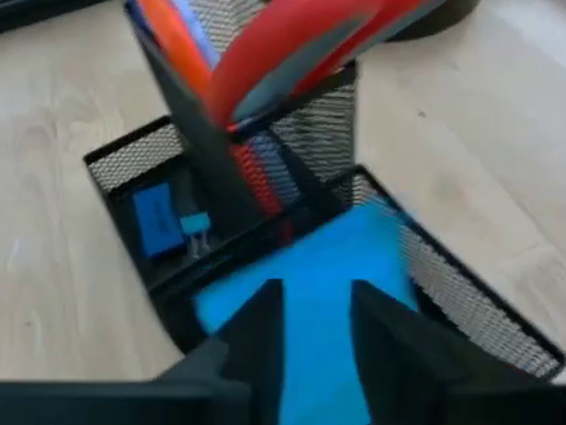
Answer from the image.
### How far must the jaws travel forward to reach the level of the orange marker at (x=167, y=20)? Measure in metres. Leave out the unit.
0.07

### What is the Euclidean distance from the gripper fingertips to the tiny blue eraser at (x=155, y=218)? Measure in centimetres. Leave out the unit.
15

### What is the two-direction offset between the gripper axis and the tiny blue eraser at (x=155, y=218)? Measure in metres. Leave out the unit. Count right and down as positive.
[-0.08, 0.02]

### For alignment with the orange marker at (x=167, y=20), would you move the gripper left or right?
left

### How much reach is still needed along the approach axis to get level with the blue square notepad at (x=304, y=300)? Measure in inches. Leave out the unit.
2

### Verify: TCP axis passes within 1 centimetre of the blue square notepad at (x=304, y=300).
No.

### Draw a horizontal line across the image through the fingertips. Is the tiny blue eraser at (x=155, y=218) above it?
Yes.

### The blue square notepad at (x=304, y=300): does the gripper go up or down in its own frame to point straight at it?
down

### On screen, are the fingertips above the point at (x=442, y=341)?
Yes.

